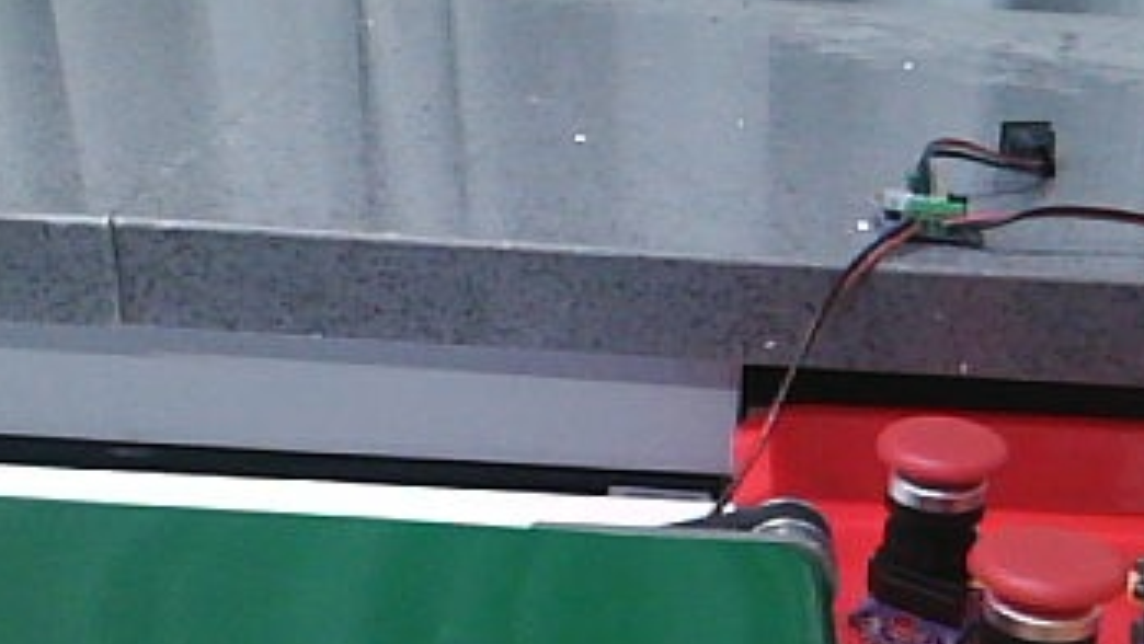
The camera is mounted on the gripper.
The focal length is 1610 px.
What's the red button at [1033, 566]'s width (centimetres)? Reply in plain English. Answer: My estimate is 3.6 cm.
